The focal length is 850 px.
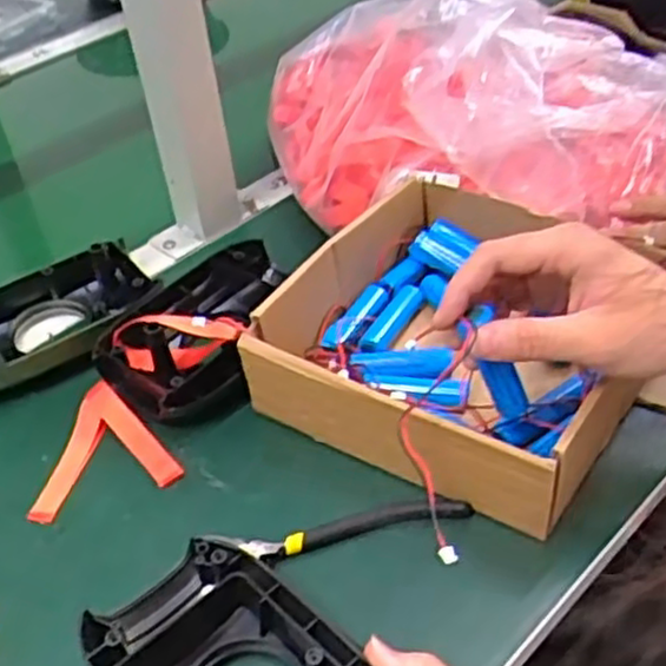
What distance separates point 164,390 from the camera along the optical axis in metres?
0.52

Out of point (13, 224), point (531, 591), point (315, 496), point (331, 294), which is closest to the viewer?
point (531, 591)

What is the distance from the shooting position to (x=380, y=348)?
55.5 cm

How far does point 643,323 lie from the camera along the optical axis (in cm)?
41.5

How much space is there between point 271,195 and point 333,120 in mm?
108

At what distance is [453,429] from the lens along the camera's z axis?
441 mm

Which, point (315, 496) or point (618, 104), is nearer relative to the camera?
point (315, 496)

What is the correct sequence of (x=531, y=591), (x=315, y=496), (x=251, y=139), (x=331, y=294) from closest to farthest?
(x=531, y=591) < (x=315, y=496) < (x=331, y=294) < (x=251, y=139)

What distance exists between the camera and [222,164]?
701mm

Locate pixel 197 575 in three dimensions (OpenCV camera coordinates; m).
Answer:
(-0.070, 0.126, 0.438)

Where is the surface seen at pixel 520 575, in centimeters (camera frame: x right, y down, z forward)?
(10.2, 13.2, 45.5)

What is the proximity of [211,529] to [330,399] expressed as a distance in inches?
4.00

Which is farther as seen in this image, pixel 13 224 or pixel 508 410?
pixel 13 224

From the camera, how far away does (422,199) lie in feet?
1.98

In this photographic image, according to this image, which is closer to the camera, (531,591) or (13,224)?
(531,591)

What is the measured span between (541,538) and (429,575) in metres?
0.07

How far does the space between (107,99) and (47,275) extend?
63.0cm

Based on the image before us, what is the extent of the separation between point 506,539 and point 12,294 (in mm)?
392

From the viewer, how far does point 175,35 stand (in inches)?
24.23

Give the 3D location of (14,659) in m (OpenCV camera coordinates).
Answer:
(-0.166, 0.170, 0.439)

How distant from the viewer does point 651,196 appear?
61.8 cm

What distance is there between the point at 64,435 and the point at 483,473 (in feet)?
0.89

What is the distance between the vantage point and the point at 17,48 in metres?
1.01
